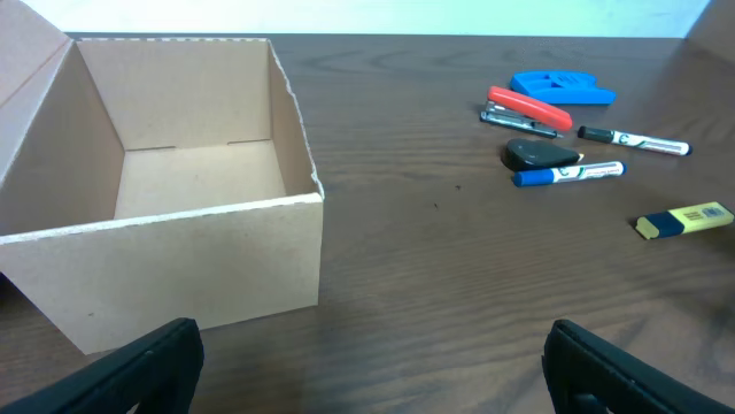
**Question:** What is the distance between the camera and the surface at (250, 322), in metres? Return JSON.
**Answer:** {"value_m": 0.237}

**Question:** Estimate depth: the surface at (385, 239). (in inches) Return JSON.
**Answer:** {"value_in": 11.8}

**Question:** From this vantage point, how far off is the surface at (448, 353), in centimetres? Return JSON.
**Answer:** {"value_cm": 23.9}

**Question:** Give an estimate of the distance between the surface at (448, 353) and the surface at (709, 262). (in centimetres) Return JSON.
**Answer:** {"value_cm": 27.3}

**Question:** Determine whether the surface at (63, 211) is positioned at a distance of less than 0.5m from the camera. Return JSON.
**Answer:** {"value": true}

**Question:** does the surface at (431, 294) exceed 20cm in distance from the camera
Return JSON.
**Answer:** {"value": true}

